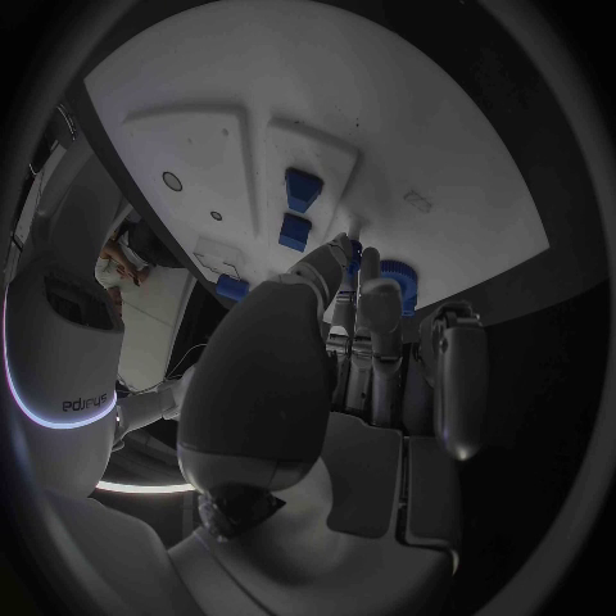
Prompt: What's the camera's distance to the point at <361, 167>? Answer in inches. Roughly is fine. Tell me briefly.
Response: Approximately 4 in.

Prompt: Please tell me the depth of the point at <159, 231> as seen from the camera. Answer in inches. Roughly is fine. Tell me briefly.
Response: 9 in or so.

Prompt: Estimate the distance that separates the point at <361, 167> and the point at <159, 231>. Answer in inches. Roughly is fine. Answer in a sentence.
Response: I'd say 13 in.

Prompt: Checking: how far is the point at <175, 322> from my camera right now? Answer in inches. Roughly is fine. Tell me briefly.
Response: Roughly 52 in.

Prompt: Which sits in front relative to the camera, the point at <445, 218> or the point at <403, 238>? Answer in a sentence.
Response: The point at <445, 218> is in front.

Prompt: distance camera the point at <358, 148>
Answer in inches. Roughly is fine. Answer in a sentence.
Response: I'd estimate 3 in.

